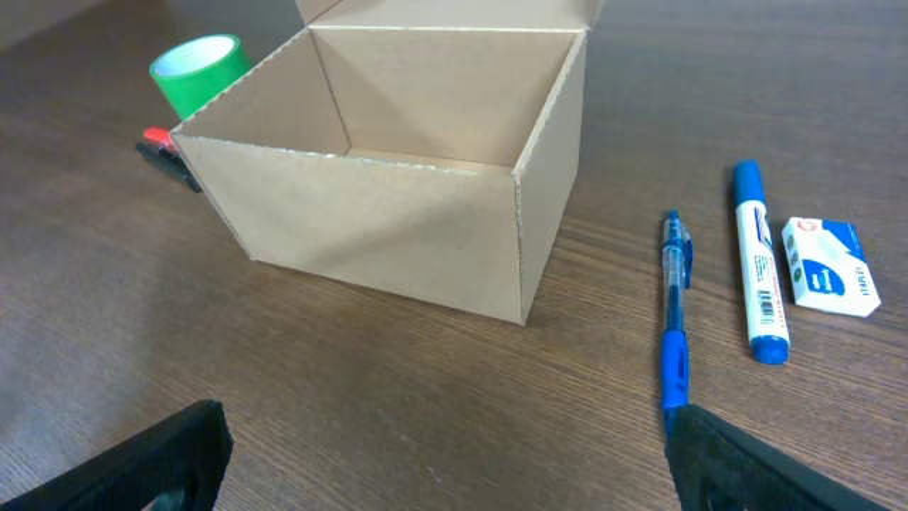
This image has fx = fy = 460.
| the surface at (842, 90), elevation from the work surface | 0.0 cm |
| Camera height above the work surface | 21.9 cm |
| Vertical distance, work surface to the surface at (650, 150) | 0.0 cm |
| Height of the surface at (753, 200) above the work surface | 1.6 cm |
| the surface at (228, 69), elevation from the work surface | 4.2 cm |
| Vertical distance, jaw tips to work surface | 12.6 cm |
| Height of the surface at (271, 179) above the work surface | 8.2 cm |
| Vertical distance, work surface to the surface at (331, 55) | 8.4 cm |
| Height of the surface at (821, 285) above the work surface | 1.6 cm |
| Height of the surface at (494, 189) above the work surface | 9.3 cm |
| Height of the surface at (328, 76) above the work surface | 6.8 cm |
